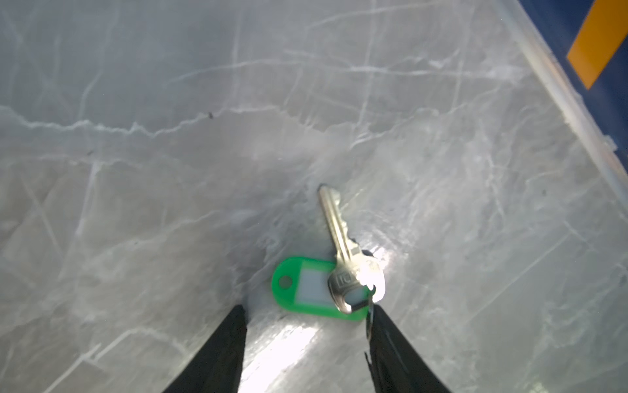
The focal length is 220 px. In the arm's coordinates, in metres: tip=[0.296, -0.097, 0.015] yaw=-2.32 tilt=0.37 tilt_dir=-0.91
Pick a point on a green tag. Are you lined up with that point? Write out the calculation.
Green tag: pixel (316, 289)
Where the gripper would land: (303, 311)
Error right in the picture ~ 0.005 m
Error up in the picture ~ 0.009 m
Picture right, in the arm's axes = (cos(yaw), sin(yaw)) = (cos(-2.32), sin(-2.32)) = (-0.681, -0.732)
Picture up, in the arm's axes = (-sin(yaw), cos(yaw)) = (0.732, -0.681)
Move = error right * picture right + error up * picture up = 0.005 * (-0.681, -0.732) + 0.009 * (0.732, -0.681) = (0.003, -0.010) m
Goal = tip + move = (0.296, -0.097) + (0.003, -0.010) = (0.299, -0.107) m
Distance to move = sqrt(0.003**2 + (-0.010)**2) = 0.010 m
Lined up (within 0.02 m)? 0.010 < 0.02, so yes
